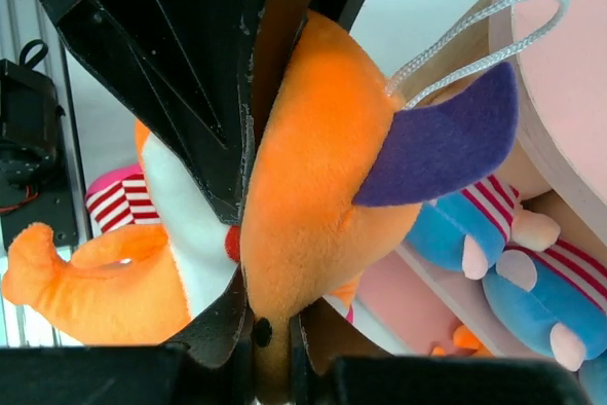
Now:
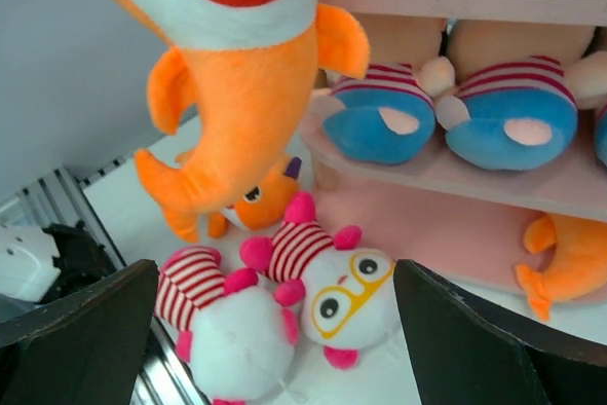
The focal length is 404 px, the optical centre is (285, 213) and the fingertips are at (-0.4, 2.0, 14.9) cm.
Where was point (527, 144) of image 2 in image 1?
[557, 358]
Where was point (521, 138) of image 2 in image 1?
[557, 349]
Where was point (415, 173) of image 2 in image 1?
[435, 276]
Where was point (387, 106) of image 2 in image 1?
[474, 235]
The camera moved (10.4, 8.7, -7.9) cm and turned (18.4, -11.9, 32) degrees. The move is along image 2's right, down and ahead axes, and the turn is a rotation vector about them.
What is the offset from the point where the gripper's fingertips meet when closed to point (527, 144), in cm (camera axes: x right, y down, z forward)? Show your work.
Same point in image 1: (557, 358)
Lens distortion: small
Corrected for the turn = (557, 358) rotated by (-18.4, 11.9, -32) degrees = (843, 301)
Disparity in x = 843 - 527 = 316 px
Pixels from centre = 843 - 285 = 558 px
Depth = (focal length * move right - pixels from centre * move ahead) / disparity = (404 * 10.4 - 558 * (-7.9)) / 316 = (4201.6 - (-4408.2)) / 316 = 8609.8 / 316 = 27.2 cm
Right of the camera: about 16.5 cm
Down from the camera: about -4.7 cm
From the fingertips = (right, down, depth) - fingertips = (16.5, -4.7, 27.2) - (-0.4, 2.0, 14.9) = (16.9, -6.7, 12.3) cm
Between the fingers? no
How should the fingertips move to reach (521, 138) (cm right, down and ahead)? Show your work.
Same point in image 1: (557, 349)
Lens distortion: small
Corrected for the turn = (557, 349) rotated by (-18.4, 11.9, -32) degrees = (831, 290)
Disparity in x = 831 - 521 = 310 px
Pixels from centre = 831 - 285 = 546 px
Depth = (focal length * move right - pixels from centre * move ahead) / disparity = (404 * 10.4 - 546 * (-7.9)) / 310 = (4201.6 - (-4313.4)) / 310 = 8515 / 310 = 27.5 cm
Right of the camera: about 16.3 cm
Down from the camera: about -5.2 cm
From the fingertips = (right, down, depth) - fingertips = (16.3, -5.2, 27.5) - (-0.4, 2.0, 14.9) = (16.7, -7.2, 12.6) cm
Between the fingers? no
